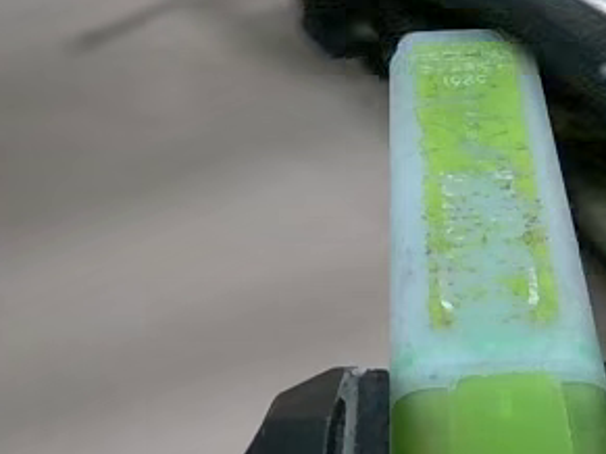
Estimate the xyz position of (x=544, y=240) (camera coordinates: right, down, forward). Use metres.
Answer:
(0.030, 0.002, 0.101)

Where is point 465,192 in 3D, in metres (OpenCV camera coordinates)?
(0.022, -0.005, 0.110)

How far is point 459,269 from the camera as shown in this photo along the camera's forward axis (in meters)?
0.098

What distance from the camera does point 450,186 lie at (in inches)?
4.37

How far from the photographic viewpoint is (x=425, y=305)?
9.4 centimetres

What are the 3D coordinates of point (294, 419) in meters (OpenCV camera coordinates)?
(-0.001, 0.018, 0.076)

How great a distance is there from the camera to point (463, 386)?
84 mm

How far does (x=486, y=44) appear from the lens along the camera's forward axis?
0.139m

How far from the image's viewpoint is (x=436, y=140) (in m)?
0.120

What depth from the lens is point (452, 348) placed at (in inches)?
3.46

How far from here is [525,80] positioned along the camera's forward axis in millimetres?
131

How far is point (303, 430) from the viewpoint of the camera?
0.244ft
